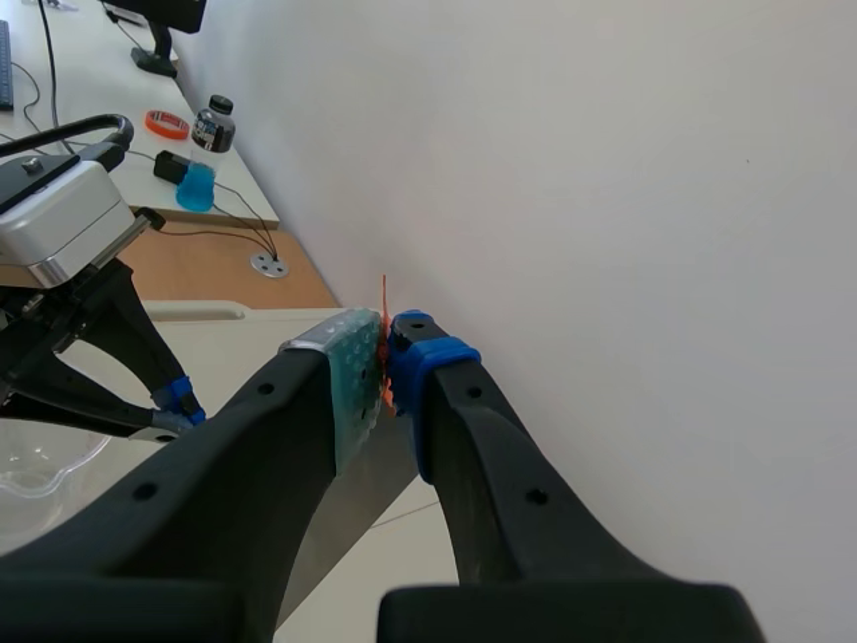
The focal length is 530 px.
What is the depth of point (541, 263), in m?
0.714
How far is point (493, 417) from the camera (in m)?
0.082
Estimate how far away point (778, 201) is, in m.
0.518
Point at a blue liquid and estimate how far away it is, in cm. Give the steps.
Position in the image: (194, 193)
Endpoints: (194, 164), (194, 210)
Span in pixels = 210 - 164 = 46 px
Real span: about 8.9 cm
Distance = focal length * real span / span in pixels = 530 * 8.9 / 46 = 102.5 cm
